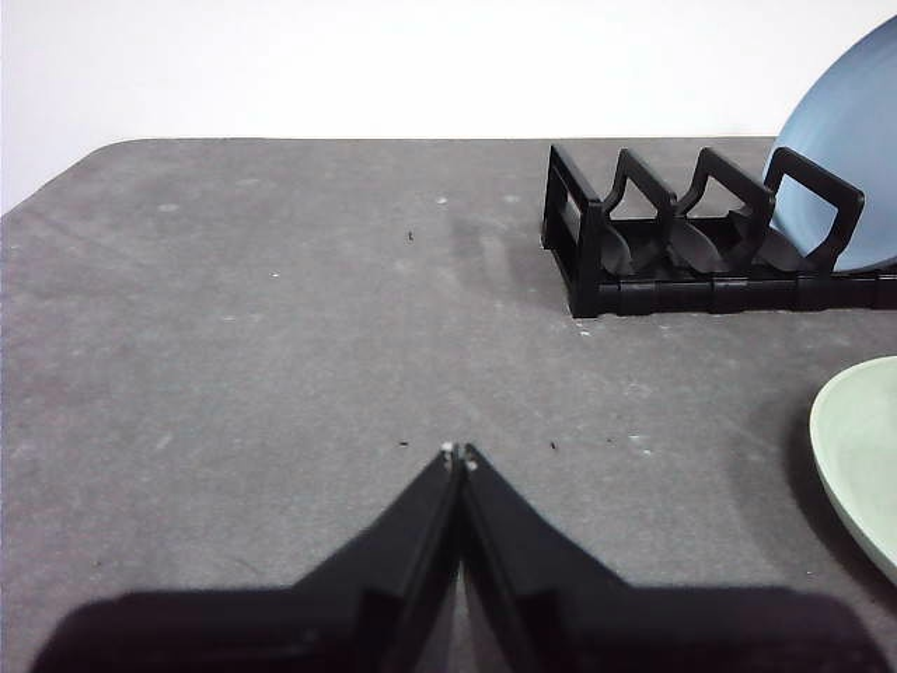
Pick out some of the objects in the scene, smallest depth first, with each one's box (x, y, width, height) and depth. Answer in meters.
1. light green plate: [810, 356, 87, 227]; 0.312 m
2. black dish rack: [542, 146, 355, 172]; 0.452 m
3. light blue plate: [772, 17, 125, 254]; 0.478 m

